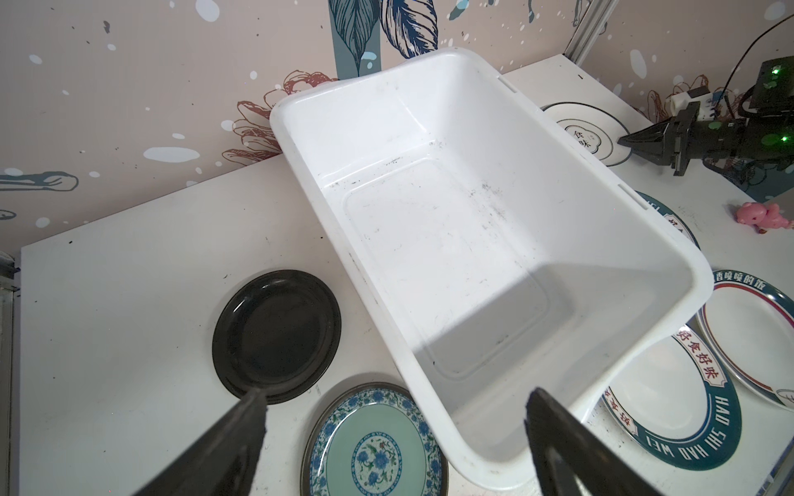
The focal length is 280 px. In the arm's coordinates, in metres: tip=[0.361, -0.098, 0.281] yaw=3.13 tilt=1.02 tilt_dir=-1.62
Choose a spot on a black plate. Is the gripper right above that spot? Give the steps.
Black plate: pixel (277, 331)
Going straight down, the gripper lands at: (380, 419)
Offset right in the image ~ -0.131 m
Offset up in the image ~ 0.090 m
Image right, in the arm's axes = (cos(yaw), sin(yaw)) = (cos(3.13), sin(3.13)) = (-1.000, 0.012)
Image up, in the arm's axes = (-sin(yaw), cos(yaw)) = (-0.012, -1.000)
Move = offset right * image right + offset up * image up = -0.131 * (-1.000, 0.012) + 0.090 * (-0.012, -1.000) = (0.130, -0.092) m
New position = tip + move = (0.361, -0.098) + (0.130, -0.092) = (0.491, -0.190) m
Distance to move = sqrt(0.130**2 + (-0.092)**2) = 0.159 m
Lined up (within 0.02 m)? 0.159 >= 0.02, so no
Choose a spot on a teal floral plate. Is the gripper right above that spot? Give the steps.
Teal floral plate: pixel (373, 442)
Going straight down, the gripper lands at: (380, 419)
Offset right in the image ~ -0.008 m
Offset up in the image ~ -0.021 m
Image right, in the arm's axes = (cos(yaw), sin(yaw)) = (cos(3.13), sin(3.13)) = (-1.000, 0.012)
Image up, in the arm's axes = (-sin(yaw), cos(yaw)) = (-0.012, -1.000)
Move = offset right * image right + offset up * image up = -0.008 * (-1.000, 0.012) + (-0.021) * (-0.012, -1.000) = (0.008, 0.021) m
New position = tip + move = (0.361, -0.098) + (0.008, 0.021) = (0.369, -0.077) m
Distance to move = sqrt(0.008**2 + 0.021**2) = 0.022 m
Lined up (within 0.02 m)? 0.022 >= 0.02, so no
